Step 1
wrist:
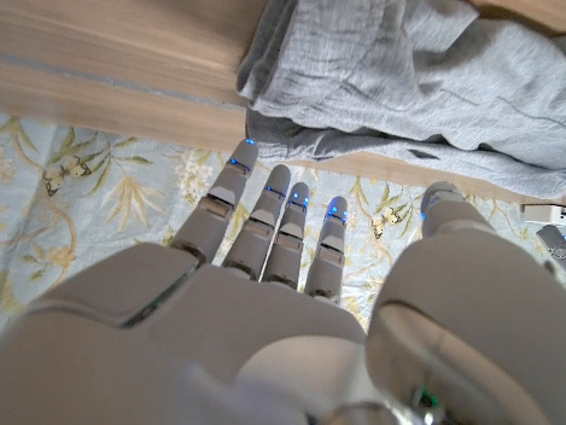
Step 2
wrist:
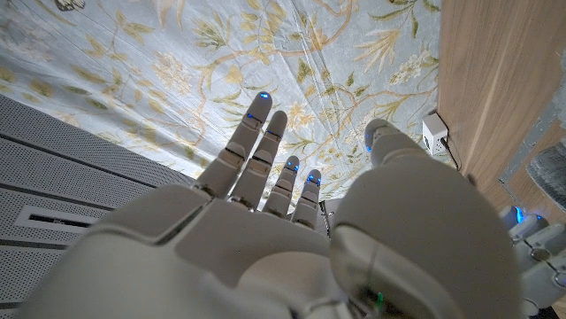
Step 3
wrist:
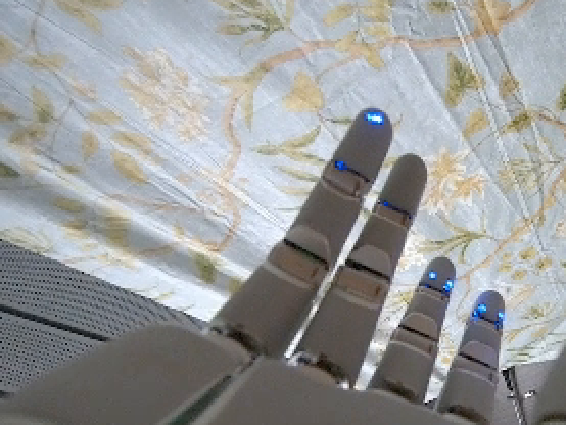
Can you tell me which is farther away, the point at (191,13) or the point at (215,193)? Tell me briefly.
Farther: the point at (215,193)
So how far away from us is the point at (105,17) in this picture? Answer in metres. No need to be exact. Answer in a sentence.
It's 0.47 meters away.
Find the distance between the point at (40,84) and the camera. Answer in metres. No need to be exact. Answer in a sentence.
Its depth is about 0.52 meters.
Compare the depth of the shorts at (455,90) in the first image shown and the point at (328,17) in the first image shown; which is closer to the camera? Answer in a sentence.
The point at (328,17) in the first image shown is the nearer one.
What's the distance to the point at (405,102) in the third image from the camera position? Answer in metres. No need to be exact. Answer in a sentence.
That's 0.49 meters.
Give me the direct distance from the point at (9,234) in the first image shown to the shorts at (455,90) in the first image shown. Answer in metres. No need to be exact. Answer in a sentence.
It's about 0.70 meters.
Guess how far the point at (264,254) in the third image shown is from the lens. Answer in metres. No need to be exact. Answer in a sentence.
Its depth is about 0.67 meters.
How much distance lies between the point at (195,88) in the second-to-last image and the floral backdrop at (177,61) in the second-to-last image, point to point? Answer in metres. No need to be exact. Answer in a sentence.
That's roughly 0.06 meters.
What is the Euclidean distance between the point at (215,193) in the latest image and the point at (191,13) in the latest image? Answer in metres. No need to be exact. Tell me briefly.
Estimated: 0.19 meters.
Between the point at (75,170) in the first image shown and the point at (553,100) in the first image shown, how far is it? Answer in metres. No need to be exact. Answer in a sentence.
That's roughly 0.68 meters.
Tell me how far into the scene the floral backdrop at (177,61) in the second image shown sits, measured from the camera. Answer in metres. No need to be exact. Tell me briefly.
0.41 meters or so.
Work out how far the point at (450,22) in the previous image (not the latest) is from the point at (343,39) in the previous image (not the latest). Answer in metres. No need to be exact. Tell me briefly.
Just about 0.21 meters.
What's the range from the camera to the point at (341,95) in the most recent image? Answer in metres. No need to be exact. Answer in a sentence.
Its depth is about 0.49 meters.
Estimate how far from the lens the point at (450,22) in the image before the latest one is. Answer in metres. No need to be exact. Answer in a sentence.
That's 0.39 meters.
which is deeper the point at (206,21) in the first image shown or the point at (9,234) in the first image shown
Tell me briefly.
The point at (9,234) in the first image shown.
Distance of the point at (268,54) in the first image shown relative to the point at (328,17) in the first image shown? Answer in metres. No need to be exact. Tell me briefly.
Around 0.07 meters, point to point.
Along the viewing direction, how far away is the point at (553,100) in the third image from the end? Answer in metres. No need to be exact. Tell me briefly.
Somewhere near 0.19 meters.
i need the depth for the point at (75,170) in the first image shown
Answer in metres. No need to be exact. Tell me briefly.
0.54 meters, roughly.
